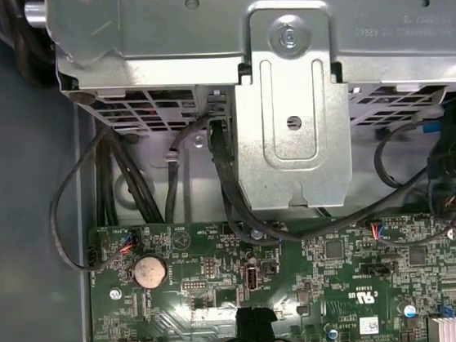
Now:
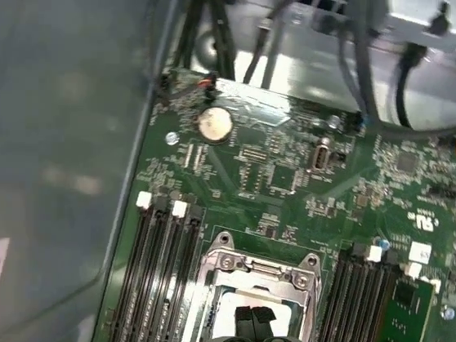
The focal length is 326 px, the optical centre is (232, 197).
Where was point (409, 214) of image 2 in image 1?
[350, 294]
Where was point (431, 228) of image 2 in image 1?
[372, 301]
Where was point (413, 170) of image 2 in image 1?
[342, 253]
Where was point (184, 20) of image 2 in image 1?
[96, 174]
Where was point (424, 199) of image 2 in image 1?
[359, 276]
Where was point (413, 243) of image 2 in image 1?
[361, 319]
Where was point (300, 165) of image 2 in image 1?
[238, 282]
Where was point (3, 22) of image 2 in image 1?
out of view
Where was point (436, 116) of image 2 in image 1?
[352, 190]
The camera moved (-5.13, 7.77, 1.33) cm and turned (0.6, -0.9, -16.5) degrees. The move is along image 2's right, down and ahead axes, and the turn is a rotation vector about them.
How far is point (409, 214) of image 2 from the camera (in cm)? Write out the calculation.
Match in image 1: (350, 294)
Lens distortion: small
Without the rotation = (350, 294) rotated by (-0.6, 0.9, 16.5) degrees = (323, 329)
Disparity in y = 329 − 214 = 115 px
Pixels from centre = 329 − 197 = 132 px
Depth = (focal length × move down − pixels from centre × move ahead) ÷ disparity = (326 × 7.77 − 132 × 1.33) ÷ 115 = (2533.02 − 175.56) ÷ 115 = 2357.46 ÷ 115 = 20.5 cm
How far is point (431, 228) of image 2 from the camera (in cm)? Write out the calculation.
Match in image 1: (372, 301)
Lens distortion: small
Without the rotation = (372, 301) rotated by (-0.6, 0.9, 16.5) degrees = (342, 342)
Disparity in y = 342 − 228 = 114 px
Pixels from centre = 342 − 197 = 145 px
Depth = (focal length × move down − pixels from centre × move ahead) ÷ disparity = (326 × 7.77 − 145 × 1.33) ÷ 114 = (2533.02 − 192.85) ÷ 114 = 2340.17 ÷ 114 = 20.5 cm
